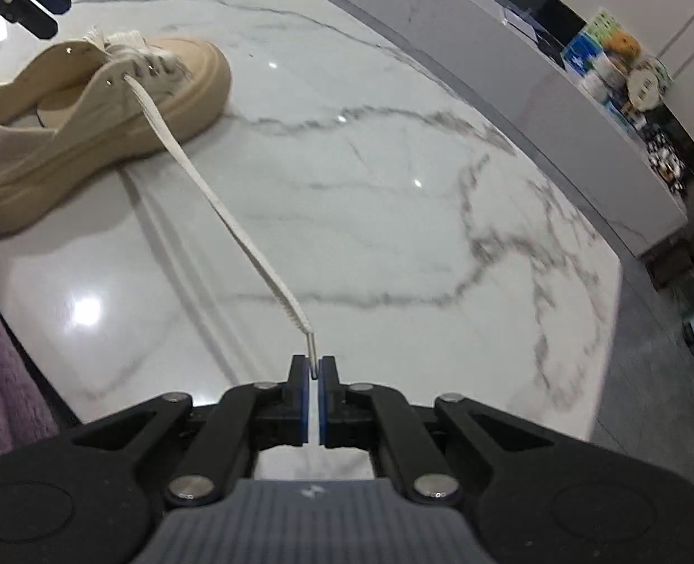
Prompt: Estimate the camera's range to the point at (208, 432). Reply in plain English.
Response: The camera is separated from the point at (208, 432) by 74 mm.

Prompt: dist the point at (47, 410) to the point at (92, 88)? Reply in plain English.
Response: The vector from the point at (47, 410) to the point at (92, 88) has a length of 198 mm.

Prompt: distance from the point at (414, 16) to the point at (559, 377)? Reply in plain English.
Response: A straight line from the point at (414, 16) to the point at (559, 377) would be 1463 mm long.

Prompt: Camera distance of the point at (47, 410)? Reply in plain English.
Response: From where the picture was taken, the point at (47, 410) is about 185 mm away.

Prompt: the point at (575, 28) or the point at (559, 377) nearer to camera
Reply in plain English.
Response: When the point at (575, 28) and the point at (559, 377) are compared by distance to the camera, the closer is the point at (559, 377).

